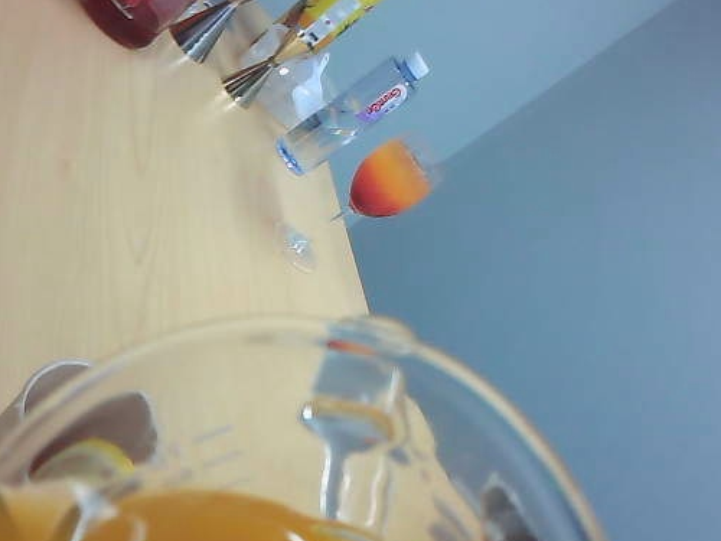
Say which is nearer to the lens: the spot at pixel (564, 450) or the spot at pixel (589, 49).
spot at pixel (564, 450)
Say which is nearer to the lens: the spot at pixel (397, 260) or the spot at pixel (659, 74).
spot at pixel (659, 74)
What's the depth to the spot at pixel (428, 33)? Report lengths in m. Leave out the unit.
2.17
